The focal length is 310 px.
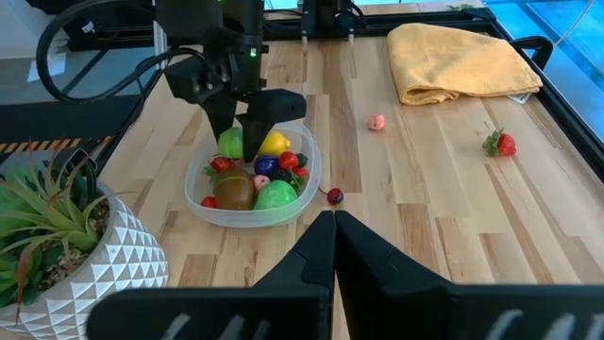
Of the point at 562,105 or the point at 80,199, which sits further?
the point at 562,105

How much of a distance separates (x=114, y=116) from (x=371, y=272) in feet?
2.03

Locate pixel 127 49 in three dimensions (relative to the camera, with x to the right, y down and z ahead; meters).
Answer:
(-0.436, -0.293, 0.733)

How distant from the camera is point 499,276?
330mm

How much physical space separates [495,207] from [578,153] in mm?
175

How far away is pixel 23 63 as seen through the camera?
713 millimetres

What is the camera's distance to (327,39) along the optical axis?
706 mm

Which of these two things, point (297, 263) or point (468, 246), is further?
point (468, 246)

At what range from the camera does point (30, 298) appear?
21.6cm

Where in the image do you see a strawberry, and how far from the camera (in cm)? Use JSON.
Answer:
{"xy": [499, 143], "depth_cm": 43.0}

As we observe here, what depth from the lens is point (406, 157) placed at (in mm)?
451

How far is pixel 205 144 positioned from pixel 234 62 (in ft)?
0.71

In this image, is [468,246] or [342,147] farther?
[342,147]

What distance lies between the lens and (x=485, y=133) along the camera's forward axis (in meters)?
0.47

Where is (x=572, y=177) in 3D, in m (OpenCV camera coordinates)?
(0.358, 0.008, 0.411)

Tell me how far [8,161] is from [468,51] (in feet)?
2.64

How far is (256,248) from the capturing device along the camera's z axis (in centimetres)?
37.0

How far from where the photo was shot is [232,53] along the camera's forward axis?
29.7 centimetres
